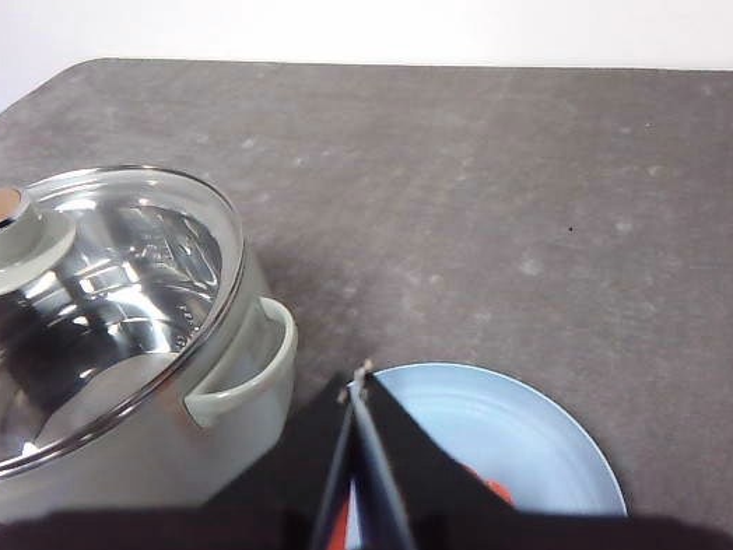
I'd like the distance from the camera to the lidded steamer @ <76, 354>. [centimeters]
Depth: 45.5 cm.
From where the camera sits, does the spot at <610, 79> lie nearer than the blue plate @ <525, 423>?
no
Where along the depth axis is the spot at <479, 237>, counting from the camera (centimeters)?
Roughly 53.5 cm from the viewpoint.
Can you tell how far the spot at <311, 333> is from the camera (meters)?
About 0.484 m.
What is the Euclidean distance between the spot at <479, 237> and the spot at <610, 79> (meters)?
The distance is about 0.292 m.
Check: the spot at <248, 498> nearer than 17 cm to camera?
yes
